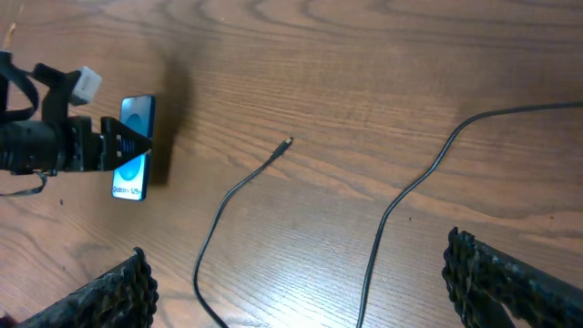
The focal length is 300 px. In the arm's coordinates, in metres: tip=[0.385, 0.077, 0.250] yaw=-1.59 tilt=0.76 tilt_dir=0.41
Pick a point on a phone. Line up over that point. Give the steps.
Phone: at (138, 106)
Spot straight below the gripper: (373, 247)
Offset right in the image ≈ -0.317 m
Offset up in the image ≈ 0.195 m
Image right, in the arm's axes = (cos(yaw), sin(yaw)) = (cos(-1.59), sin(-1.59)) = (-0.019, -1.000)
Image up, in the arm's axes = (-sin(yaw), cos(yaw)) = (1.000, -0.019)
Move = offset right · image right + offset up · image up = -0.317 · (-0.019, -1.000) + 0.195 · (1.000, -0.019) = (0.201, 0.313) m
Target = tip + move = (0.385, 0.077) + (0.201, 0.313) = (0.586, 0.390) m
Length of the move = √(0.201² + 0.313²) = 0.372 m
Lined up before moving (within 0.02 m)? 0.372 ≥ 0.02, so no
